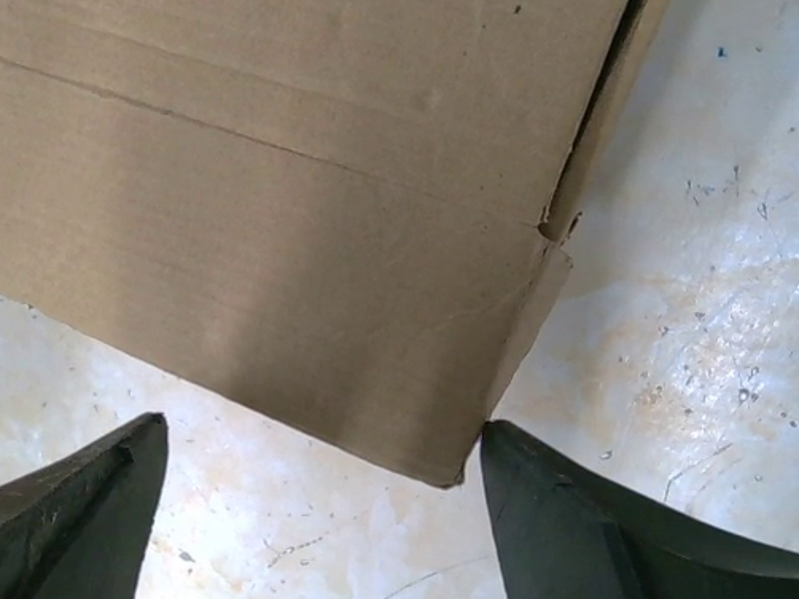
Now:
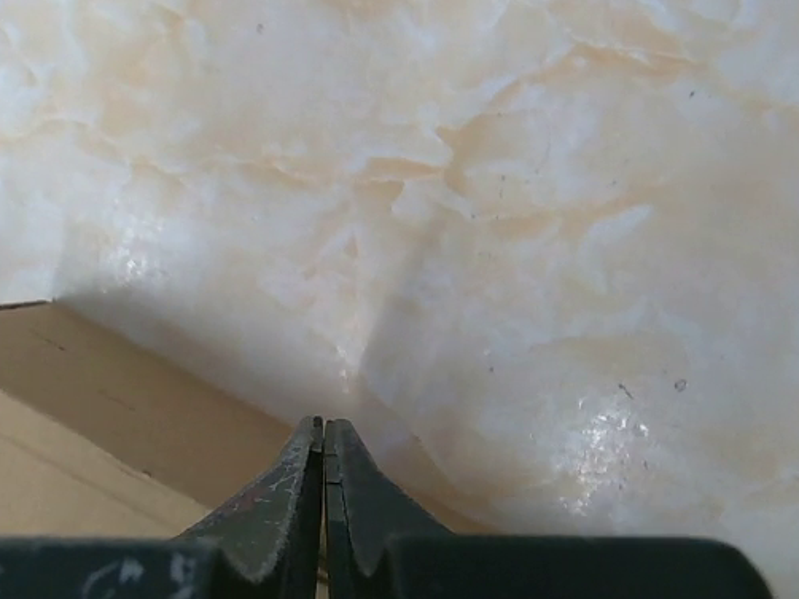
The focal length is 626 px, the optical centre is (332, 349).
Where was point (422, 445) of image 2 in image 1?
out of view
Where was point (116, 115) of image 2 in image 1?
out of view
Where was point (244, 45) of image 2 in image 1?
out of view
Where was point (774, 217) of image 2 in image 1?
out of view
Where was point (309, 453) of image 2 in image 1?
on the gripper
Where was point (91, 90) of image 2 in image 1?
out of view
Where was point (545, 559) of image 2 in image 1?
on the gripper
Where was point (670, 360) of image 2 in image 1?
out of view
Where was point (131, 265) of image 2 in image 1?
out of view
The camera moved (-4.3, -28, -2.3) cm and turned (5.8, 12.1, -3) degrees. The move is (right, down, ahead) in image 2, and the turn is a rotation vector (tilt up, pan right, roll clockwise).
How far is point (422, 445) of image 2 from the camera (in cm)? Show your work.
Same point in image 1: out of view, so can't triangulate
Estimated depth ≈ 19.1 cm
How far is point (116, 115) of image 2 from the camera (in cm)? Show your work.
Same point in image 1: out of view, so can't triangulate
Estimated depth ≈ 19.2 cm
